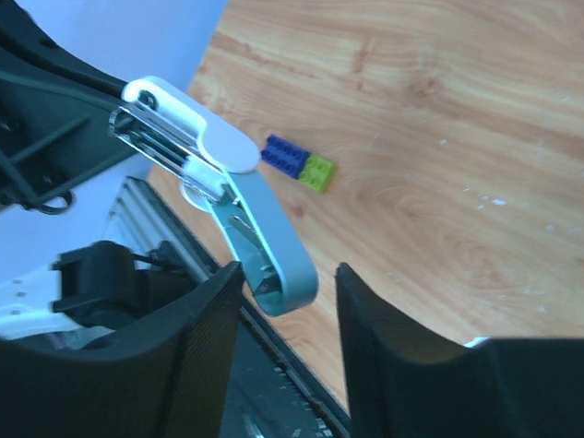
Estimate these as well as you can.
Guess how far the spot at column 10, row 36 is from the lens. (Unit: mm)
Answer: 184 mm
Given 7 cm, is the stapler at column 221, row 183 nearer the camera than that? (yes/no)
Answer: no
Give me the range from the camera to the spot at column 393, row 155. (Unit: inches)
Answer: 14 in
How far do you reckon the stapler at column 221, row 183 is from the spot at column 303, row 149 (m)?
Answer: 0.29 m
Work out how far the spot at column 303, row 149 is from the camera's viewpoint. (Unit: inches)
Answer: 17 in
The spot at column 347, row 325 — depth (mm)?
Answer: 101 mm
